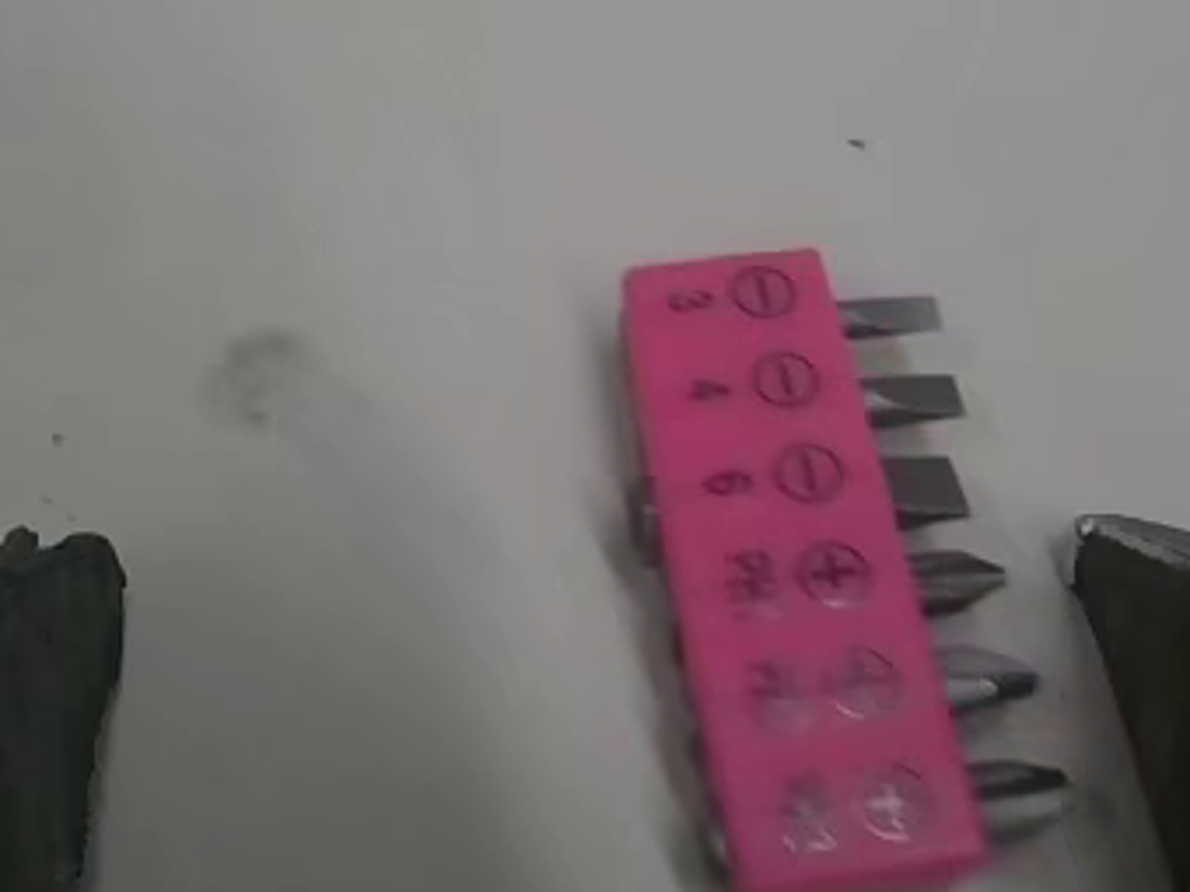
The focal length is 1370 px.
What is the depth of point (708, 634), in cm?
9.2
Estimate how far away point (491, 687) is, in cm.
9.7
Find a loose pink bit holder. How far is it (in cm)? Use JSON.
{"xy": [806, 582], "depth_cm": 9.2}
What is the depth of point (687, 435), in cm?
9.9
